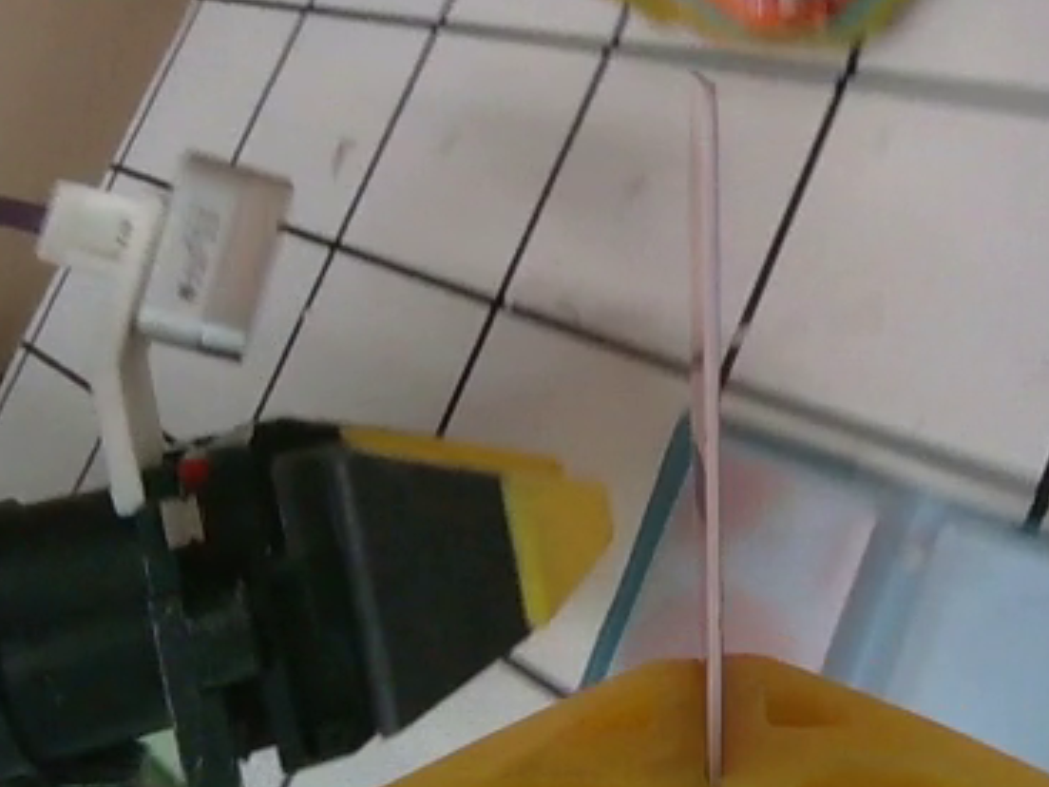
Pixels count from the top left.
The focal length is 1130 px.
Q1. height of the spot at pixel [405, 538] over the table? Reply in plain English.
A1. It's 4.1 inches up.

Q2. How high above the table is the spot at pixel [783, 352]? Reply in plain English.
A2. It's 0.0 inches up.

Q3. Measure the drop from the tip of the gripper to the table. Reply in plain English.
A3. The drop is 7.2 inches.

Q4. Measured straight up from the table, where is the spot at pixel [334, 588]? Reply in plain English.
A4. Its height is 4.3 inches.

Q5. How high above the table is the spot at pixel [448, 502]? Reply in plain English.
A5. Its height is 3.8 inches.

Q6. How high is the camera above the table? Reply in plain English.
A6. It's 10.5 inches up.

